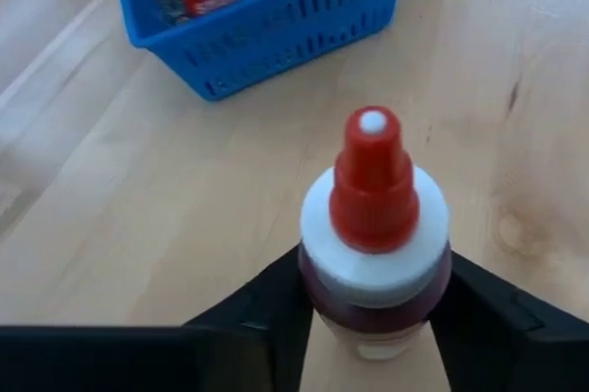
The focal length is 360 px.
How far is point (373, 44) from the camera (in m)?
0.227
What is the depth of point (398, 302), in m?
0.072
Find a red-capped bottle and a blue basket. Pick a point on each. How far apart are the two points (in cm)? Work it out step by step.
Red-capped bottle: pixel (376, 255), depth ~ 6.8 cm
Blue basket: pixel (271, 31), depth ~ 19.3 cm
Offset across the image ~ 10.7 cm
Depth offset = 19.3 - 6.8 = 12.5 cm
Straight-line distance = sqrt(offset across the image**2 + depth offset**2) = sqrt(10.7**2 + 12.5**2) = 16.5 cm
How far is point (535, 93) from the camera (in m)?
0.193
